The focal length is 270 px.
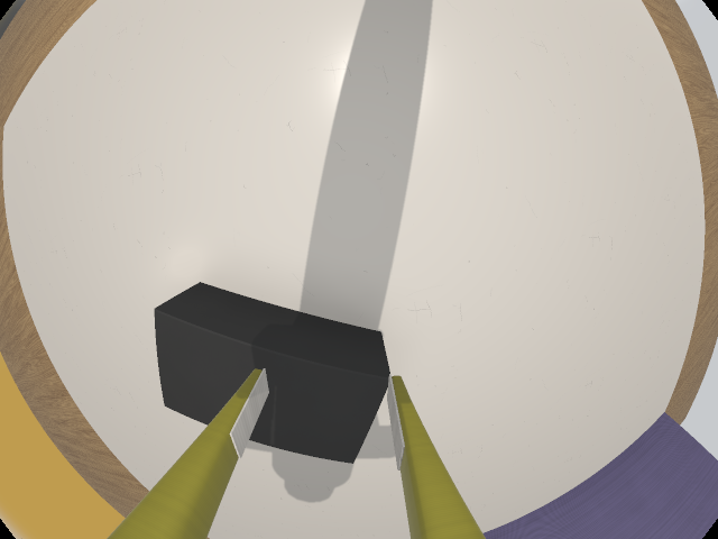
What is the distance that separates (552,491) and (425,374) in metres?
0.413

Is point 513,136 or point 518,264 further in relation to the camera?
point 518,264

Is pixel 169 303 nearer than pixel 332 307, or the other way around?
pixel 169 303

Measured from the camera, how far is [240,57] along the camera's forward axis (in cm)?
13.2

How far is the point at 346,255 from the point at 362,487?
246mm

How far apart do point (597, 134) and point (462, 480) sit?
1.214 ft

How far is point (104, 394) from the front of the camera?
197 mm

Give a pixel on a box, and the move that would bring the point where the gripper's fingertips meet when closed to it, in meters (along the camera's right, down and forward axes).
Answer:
[297,357], offset (-0.015, -0.008, 0.012)

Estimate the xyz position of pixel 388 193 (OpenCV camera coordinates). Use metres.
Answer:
(0.018, -0.045, 0.157)

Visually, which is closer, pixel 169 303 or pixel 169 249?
pixel 169 303

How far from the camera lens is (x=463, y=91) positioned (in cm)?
14.2

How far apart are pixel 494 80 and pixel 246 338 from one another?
222 mm

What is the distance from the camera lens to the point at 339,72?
0.138 m

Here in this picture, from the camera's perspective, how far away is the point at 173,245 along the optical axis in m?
0.161

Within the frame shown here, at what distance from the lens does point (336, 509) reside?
235mm

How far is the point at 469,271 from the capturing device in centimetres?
17.0

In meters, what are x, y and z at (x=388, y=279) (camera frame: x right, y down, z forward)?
(0.019, 0.006, 0.170)

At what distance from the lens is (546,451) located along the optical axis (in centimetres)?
22.7
